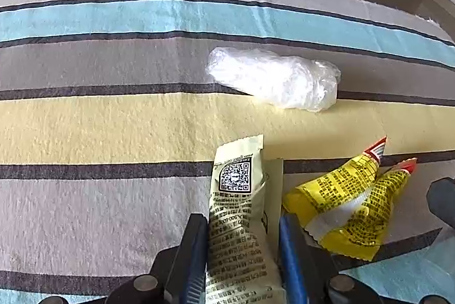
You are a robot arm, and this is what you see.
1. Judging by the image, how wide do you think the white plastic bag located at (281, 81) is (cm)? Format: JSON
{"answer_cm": 2.6}
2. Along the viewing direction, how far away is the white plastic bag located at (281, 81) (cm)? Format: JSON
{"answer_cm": 16.8}
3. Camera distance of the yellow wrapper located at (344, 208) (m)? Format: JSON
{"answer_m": 0.133}
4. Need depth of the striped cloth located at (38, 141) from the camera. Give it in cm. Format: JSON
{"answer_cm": 13.4}
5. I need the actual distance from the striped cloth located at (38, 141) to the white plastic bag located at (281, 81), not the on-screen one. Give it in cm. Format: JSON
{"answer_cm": 13.1}
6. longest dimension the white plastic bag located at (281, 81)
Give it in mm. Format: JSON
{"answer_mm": 74}
